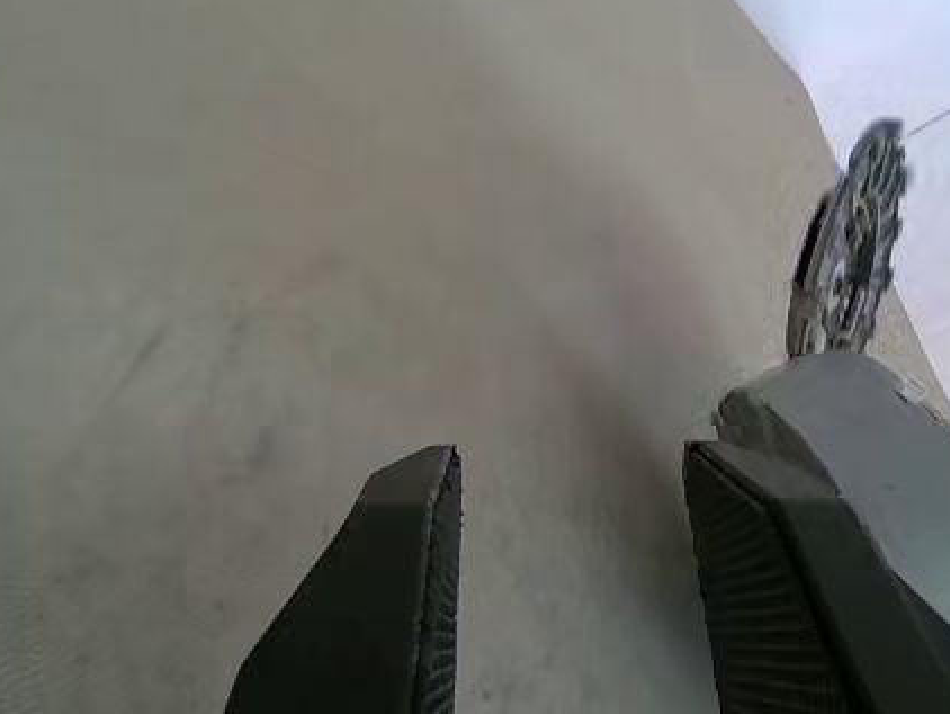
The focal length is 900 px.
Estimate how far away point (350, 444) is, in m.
0.160
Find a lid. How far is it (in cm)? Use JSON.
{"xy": [849, 257], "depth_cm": 23.3}
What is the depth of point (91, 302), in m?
0.132
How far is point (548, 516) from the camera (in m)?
0.192
